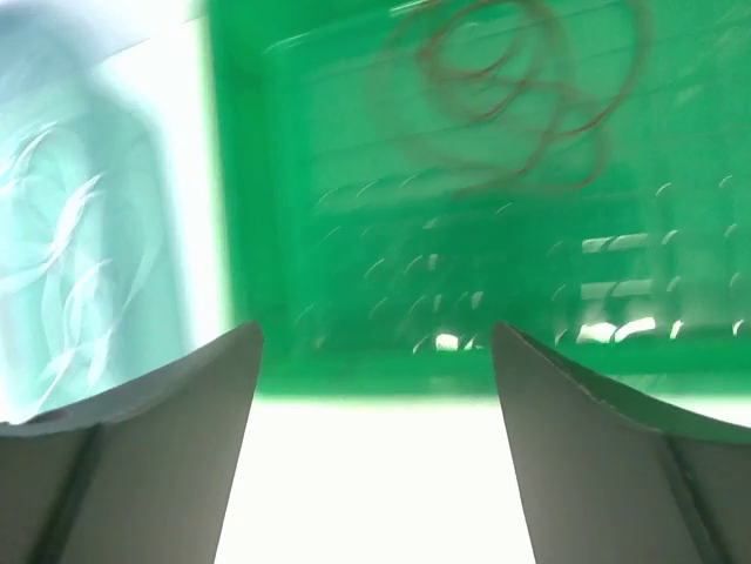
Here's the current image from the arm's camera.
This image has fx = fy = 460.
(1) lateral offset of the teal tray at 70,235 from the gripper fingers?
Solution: 26.3 cm left
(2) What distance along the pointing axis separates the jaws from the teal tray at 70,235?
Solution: 20.2 cm
